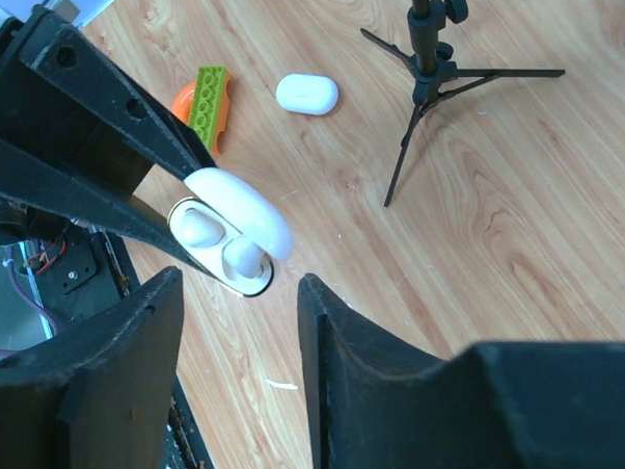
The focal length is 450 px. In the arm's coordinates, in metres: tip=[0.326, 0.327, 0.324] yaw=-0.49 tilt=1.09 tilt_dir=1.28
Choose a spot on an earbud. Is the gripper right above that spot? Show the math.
Earbud: at (241, 254)
Where the gripper would land: (276, 281)
Offset right in the picture ≈ -0.010 m
Offset up in the picture ≈ 0.010 m
Picture right, in the arm's axes = (cos(yaw), sin(yaw)) = (cos(-0.49), sin(-0.49)) = (0.882, -0.471)
Picture up, in the arm's axes = (-sin(yaw), cos(yaw)) = (0.471, 0.882)
Move = offset right × picture right + offset up × picture up = -0.010 × (0.882, -0.471) + 0.010 × (0.471, 0.882) = (-0.004, 0.014) m
Goal = tip + move = (0.326, 0.327) + (-0.004, 0.014) = (0.322, 0.341) m
Length of the move = √((-0.004)² + 0.014²) = 0.015 m
Lined up (within 0.02 m)? 0.015 < 0.02, so yes
